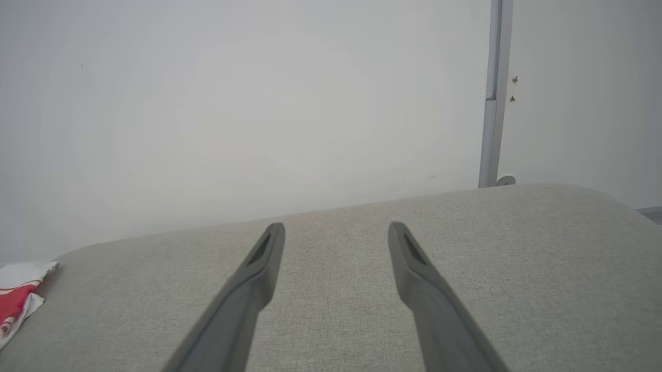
Is pixel (149, 140) nearer to the camera than pixel (596, 346), or the other way round?
[1] pixel (596, 346)
[2] pixel (149, 140)
-> 1
Going by depth from the camera, is pixel (147, 357) the nearer one relative to the post at (493, 92)?
[1] No
[2] Yes
-> 2
Say the depth of pixel (344, 189).
[1] 196 mm
[2] 338 mm
[3] 583 mm
-> 3
